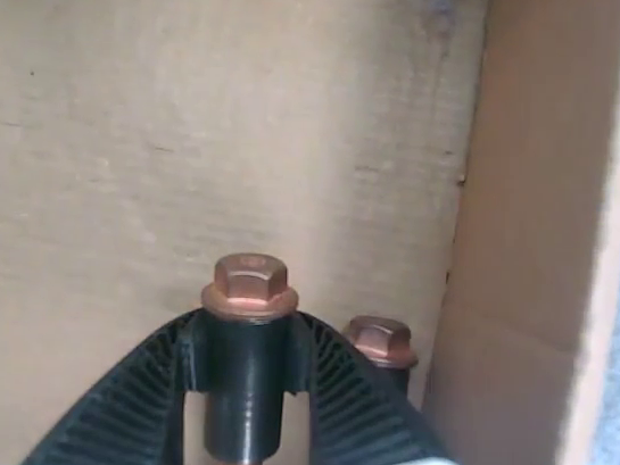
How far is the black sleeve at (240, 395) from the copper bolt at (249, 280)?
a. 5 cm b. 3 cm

b

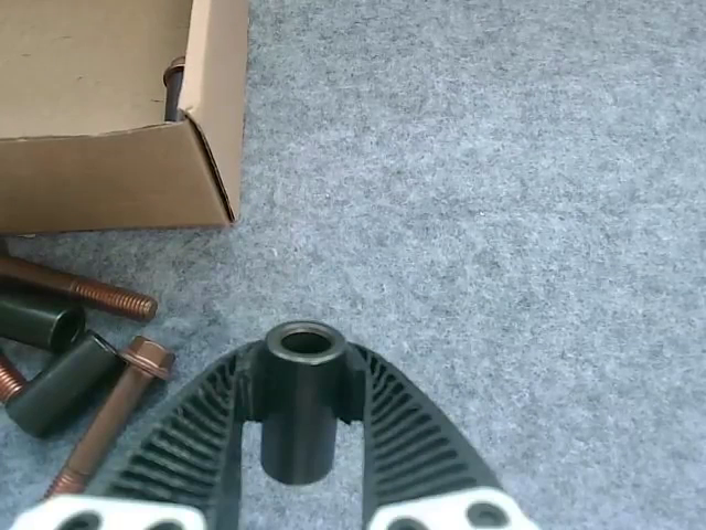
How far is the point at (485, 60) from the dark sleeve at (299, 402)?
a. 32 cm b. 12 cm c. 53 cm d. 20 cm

d

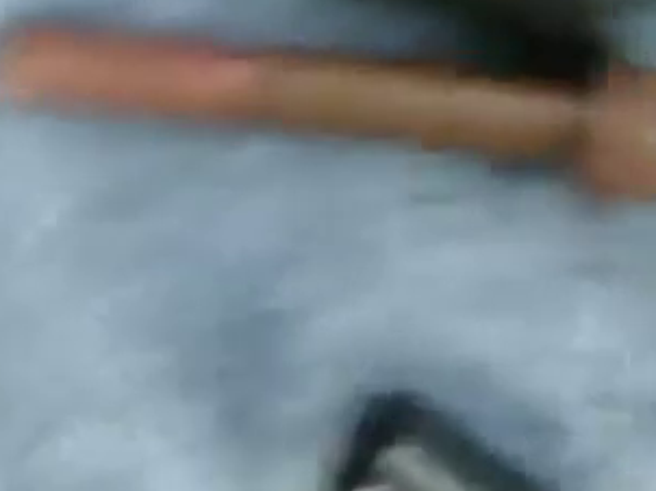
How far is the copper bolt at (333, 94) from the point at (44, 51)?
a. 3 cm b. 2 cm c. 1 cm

a

